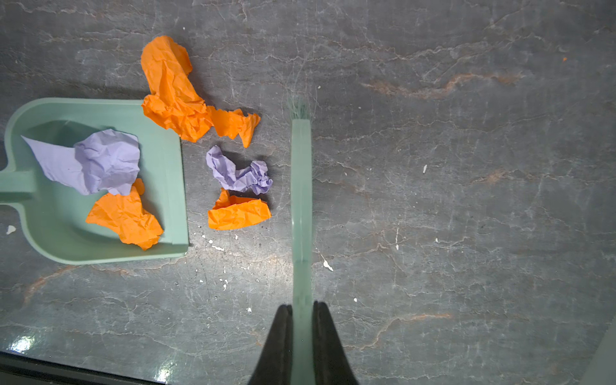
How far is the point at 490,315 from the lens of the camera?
0.910ft

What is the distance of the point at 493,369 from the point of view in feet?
0.955

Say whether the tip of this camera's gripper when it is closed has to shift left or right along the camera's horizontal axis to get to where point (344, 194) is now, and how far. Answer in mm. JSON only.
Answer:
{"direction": "right", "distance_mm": 49}

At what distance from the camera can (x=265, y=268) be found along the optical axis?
245 mm

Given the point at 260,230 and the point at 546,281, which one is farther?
the point at 546,281

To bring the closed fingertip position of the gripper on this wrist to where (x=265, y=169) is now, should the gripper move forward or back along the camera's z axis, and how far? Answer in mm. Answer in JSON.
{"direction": "forward", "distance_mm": 120}

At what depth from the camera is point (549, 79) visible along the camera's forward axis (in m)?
0.236

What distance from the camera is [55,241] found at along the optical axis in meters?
0.209

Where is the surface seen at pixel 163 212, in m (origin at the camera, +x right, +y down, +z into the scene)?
(-0.145, 0.020, 0.228)

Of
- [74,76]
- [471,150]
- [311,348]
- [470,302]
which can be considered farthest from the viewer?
[470,302]

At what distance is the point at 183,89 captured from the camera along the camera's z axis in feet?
0.618

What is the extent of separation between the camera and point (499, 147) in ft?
0.800

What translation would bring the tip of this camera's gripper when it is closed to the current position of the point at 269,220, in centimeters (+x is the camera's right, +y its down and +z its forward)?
(-3.3, -2.1, 14.3)

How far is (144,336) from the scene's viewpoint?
247 millimetres

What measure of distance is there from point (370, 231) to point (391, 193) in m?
0.046

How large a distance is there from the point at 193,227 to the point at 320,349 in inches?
8.10

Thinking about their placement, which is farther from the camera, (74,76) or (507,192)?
(507,192)

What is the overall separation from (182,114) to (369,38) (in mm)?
193

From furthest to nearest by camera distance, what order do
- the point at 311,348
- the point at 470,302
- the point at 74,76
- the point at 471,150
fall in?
1. the point at 470,302
2. the point at 471,150
3. the point at 74,76
4. the point at 311,348

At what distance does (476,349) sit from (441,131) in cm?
27.4

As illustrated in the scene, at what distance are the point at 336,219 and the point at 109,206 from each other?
0.756 feet

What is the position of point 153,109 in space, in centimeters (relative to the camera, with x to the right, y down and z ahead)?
(-13.0, -6.8, 19.0)

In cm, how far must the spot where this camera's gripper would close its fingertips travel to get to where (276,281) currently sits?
16.3

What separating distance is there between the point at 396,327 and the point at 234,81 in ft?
1.071

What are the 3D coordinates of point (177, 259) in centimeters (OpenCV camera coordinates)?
(-13.5, 6.9, 23.7)

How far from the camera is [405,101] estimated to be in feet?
0.749

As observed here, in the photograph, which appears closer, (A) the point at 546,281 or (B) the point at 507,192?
(B) the point at 507,192
